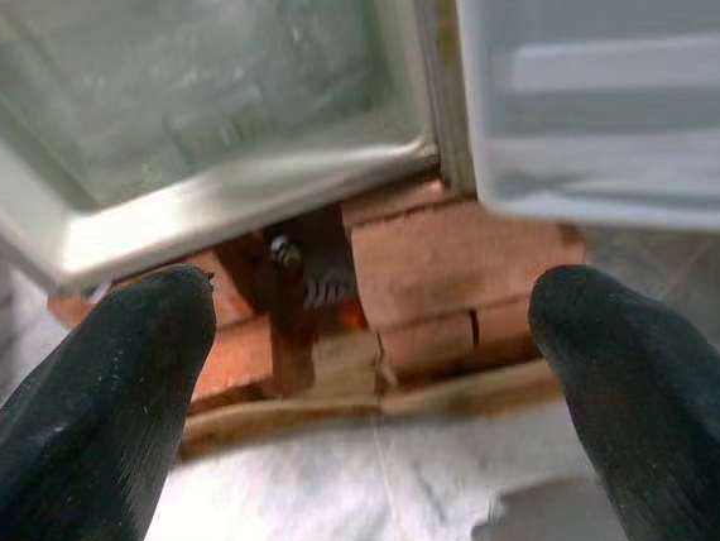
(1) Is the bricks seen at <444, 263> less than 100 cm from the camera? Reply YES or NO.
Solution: YES.
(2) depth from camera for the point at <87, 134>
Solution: 51.5 cm.
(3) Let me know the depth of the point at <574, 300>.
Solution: 9.1 cm.
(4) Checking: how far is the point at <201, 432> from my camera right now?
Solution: 62.5 cm.
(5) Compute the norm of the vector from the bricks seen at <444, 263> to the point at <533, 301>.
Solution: 38.3 cm.
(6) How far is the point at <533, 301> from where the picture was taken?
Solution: 10.5 cm.
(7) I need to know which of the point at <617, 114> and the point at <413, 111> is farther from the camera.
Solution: The point at <413, 111>.
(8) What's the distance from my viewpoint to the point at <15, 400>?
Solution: 6.1 cm.
